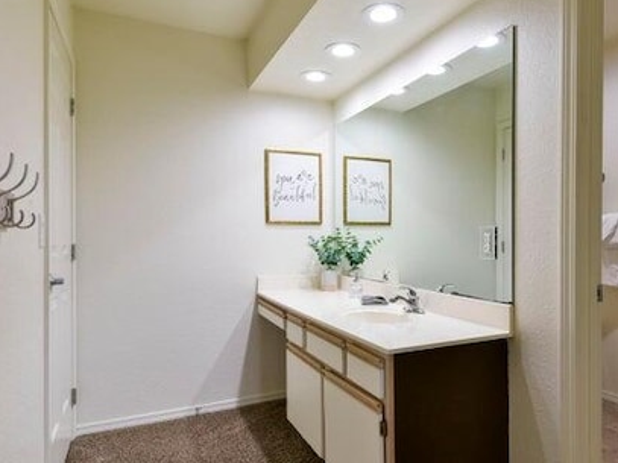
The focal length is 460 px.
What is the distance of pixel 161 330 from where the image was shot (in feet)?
9.97

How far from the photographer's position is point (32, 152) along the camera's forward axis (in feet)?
5.88

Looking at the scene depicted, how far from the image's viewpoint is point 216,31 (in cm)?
314

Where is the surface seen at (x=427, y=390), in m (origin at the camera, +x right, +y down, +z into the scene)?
(0.42, 0.57, 1.57)

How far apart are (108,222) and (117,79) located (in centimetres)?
87

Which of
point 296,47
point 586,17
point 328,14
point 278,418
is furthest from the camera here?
point 278,418

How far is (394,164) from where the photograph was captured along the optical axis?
9.54 ft

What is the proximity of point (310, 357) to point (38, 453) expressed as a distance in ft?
3.63

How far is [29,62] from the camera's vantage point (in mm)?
1733

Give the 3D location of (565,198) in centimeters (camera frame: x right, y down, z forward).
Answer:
(89, -12, 149)

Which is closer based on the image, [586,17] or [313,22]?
[586,17]

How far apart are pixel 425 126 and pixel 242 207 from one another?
4.43ft

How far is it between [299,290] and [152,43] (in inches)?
72.9

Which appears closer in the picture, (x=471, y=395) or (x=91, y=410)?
(x=471, y=395)

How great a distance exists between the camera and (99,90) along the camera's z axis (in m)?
2.93

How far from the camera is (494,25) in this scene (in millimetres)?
1840

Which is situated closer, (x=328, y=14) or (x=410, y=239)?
(x=328, y=14)

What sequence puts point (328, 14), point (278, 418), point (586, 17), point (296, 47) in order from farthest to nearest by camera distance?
point (278, 418) → point (296, 47) → point (328, 14) → point (586, 17)

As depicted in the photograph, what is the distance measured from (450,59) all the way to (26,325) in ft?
6.63

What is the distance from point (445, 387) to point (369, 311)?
2.49 feet

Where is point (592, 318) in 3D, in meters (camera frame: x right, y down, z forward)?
(0.98, 0.30, 1.47)

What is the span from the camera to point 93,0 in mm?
2832

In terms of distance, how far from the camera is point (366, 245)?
3101 millimetres
